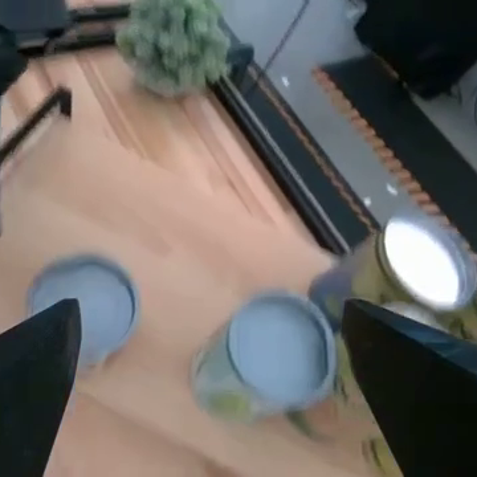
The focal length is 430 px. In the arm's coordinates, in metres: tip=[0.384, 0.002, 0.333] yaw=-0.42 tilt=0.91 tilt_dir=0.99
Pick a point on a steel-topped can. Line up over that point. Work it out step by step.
Steel-topped can: at (412, 265)
Spot straight below the gripper: (130, 422)
Offset right in the picture ≈ 0.164 m
Offset up in the picture ≈ 0.085 m
Picture right, in the arm's axes = (cos(yaw), sin(yaw)) = (cos(-0.42), sin(-0.42)) = (0.913, -0.408)
Picture up, in the arm's axes = (-sin(yaw), cos(yaw)) = (0.408, 0.913)
Move = offset right × picture right + offset up × picture up = 0.164 × (0.913, -0.408) + 0.085 × (0.408, 0.913) = (0.184, 0.011) m
New position = tip + move = (0.384, 0.002) + (0.184, 0.011) = (0.568, 0.013) m
Distance to move = √(0.184² + 0.011²) = 0.184 m
Lined up to begin with (within 0.02 m)? 0.184 ≥ 0.02, so no
